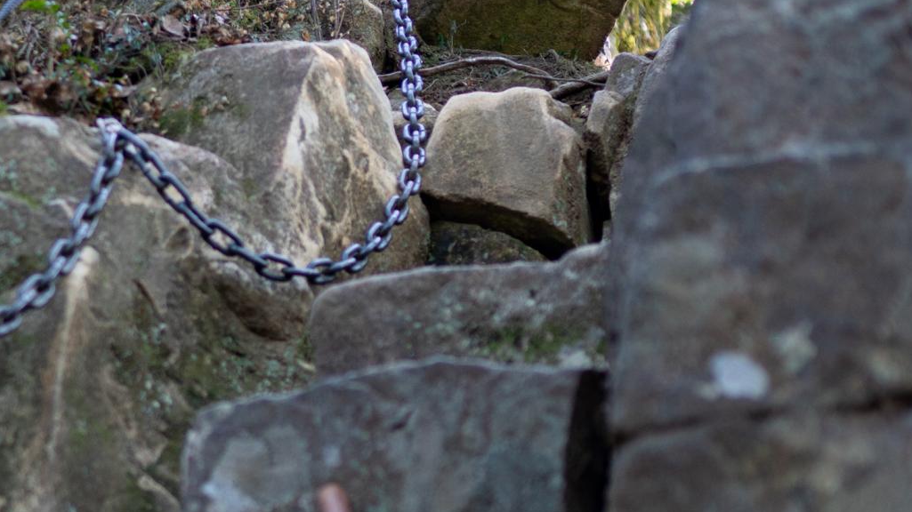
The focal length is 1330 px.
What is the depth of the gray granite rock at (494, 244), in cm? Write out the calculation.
Opposite edges: (428, 258), (546, 259)
Real span ~ 38.1 cm
Apparent span = sqrt((546 - 428)**2 + (259 - 258)**2) = 118 px
Depth = focal length * real span / apparent span = 1330 * 38.1 / 118 = 429.4 cm
